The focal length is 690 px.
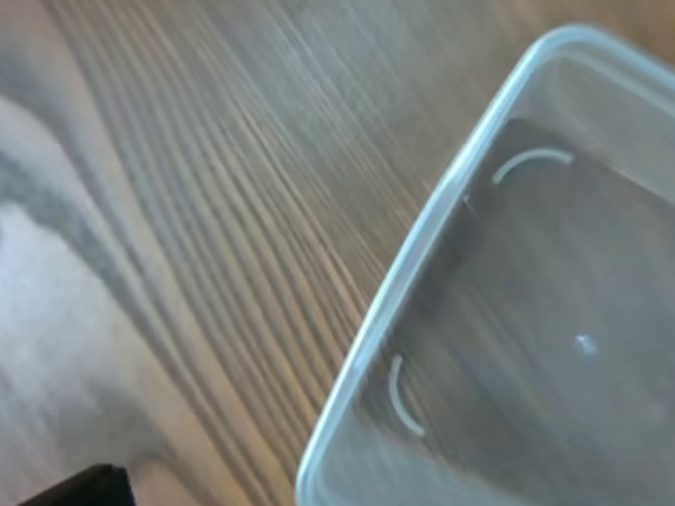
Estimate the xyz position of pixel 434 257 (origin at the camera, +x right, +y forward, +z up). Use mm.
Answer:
(45, 314, -2)

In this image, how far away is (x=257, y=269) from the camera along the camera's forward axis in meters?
0.321

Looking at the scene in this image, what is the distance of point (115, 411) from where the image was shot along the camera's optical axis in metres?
0.329

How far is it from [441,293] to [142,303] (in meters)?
0.133

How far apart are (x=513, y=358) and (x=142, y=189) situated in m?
0.183

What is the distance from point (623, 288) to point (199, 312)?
0.195m

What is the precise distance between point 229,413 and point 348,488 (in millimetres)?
64

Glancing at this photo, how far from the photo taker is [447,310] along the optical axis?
12.39 inches

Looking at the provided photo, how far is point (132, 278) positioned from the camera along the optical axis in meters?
0.326

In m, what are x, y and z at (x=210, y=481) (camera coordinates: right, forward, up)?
(-0.056, 0.327, -0.104)

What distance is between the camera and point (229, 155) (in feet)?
1.052

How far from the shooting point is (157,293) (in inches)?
12.81

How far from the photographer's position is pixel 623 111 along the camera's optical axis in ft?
1.000

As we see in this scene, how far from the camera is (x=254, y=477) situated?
32.5cm

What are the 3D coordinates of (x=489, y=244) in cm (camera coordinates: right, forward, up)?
(7.1, 31.2, 0.4)

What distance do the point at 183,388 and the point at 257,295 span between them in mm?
53

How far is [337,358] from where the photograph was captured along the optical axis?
0.320 metres

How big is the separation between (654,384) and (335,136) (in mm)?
190
